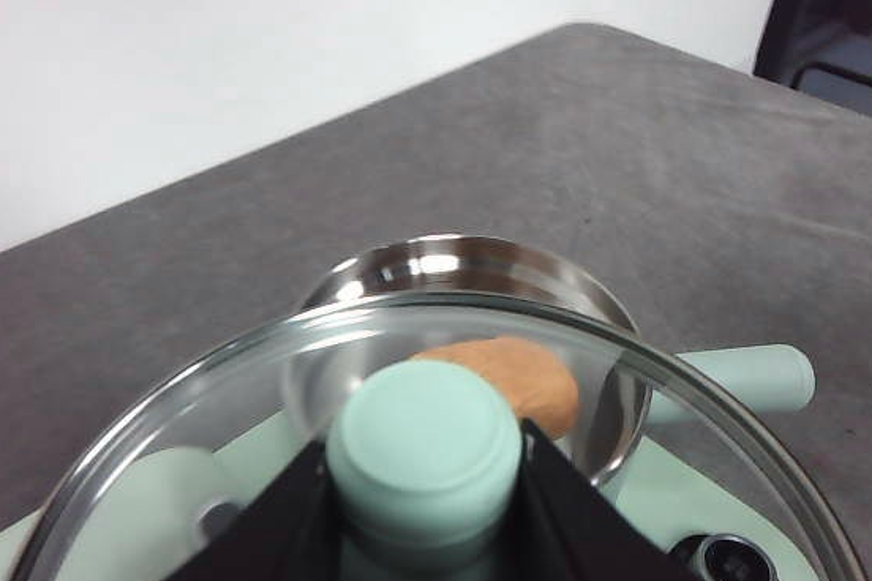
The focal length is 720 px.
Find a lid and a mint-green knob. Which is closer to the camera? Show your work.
Lid: at (195, 450), depth ≈ 16.7 cm
Mint-green knob: at (425, 442), depth ≈ 10.7 cm
Compare the depths: 10.7 < 16.7
Closer to the camera: mint-green knob
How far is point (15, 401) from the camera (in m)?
0.455
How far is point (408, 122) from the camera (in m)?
0.736
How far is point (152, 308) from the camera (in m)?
0.521
